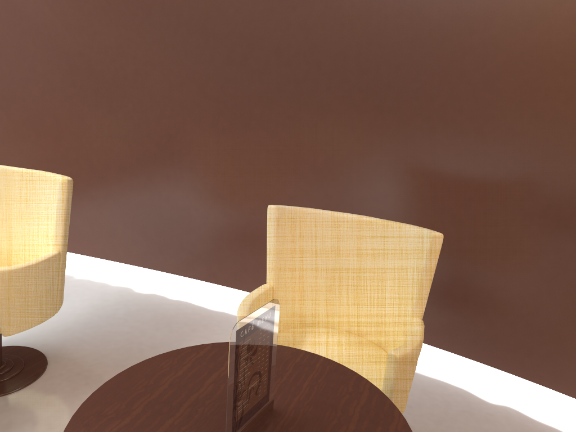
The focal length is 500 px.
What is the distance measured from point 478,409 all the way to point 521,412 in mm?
215

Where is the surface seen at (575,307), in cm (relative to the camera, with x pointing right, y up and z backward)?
(139, -45, -242)

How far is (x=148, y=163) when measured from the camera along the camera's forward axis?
138 inches

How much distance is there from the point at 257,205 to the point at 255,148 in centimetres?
37

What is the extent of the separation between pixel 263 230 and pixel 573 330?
183 centimetres

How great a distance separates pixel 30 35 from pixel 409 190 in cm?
288

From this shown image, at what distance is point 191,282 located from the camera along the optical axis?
374 cm

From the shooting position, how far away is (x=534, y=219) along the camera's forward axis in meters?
2.46

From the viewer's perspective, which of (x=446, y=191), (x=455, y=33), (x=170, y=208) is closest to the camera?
(x=455, y=33)

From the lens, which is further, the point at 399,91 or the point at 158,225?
the point at 158,225

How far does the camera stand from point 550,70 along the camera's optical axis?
7.57ft

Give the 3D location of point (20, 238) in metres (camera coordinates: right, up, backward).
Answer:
(-1.43, -0.12, -2.67)

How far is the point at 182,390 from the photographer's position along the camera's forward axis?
140 cm

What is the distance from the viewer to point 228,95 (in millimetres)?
3168

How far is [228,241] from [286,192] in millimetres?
573

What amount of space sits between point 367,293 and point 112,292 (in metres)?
2.08

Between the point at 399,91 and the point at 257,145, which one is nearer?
the point at 399,91

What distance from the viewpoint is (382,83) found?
274cm

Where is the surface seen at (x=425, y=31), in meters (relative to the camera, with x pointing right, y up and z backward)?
(0.71, 0.95, -2.58)

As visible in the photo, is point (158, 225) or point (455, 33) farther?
point (158, 225)

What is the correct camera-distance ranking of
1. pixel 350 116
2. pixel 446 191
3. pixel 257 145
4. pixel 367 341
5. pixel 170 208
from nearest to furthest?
pixel 367 341 < pixel 446 191 < pixel 350 116 < pixel 257 145 < pixel 170 208

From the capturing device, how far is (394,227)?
208 cm

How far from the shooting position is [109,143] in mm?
3575
